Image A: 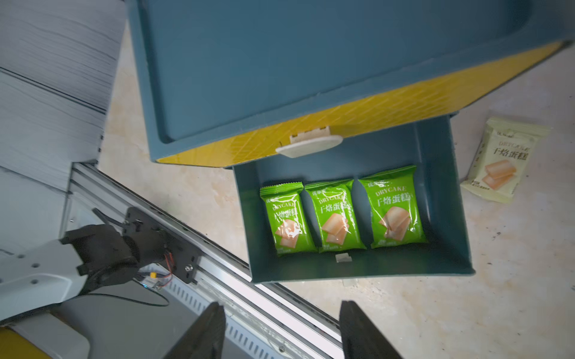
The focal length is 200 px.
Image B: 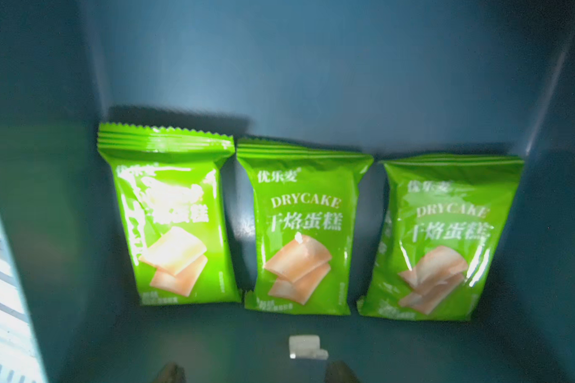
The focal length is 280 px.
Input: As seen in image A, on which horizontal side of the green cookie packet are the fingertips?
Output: left
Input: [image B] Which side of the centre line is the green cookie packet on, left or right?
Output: left
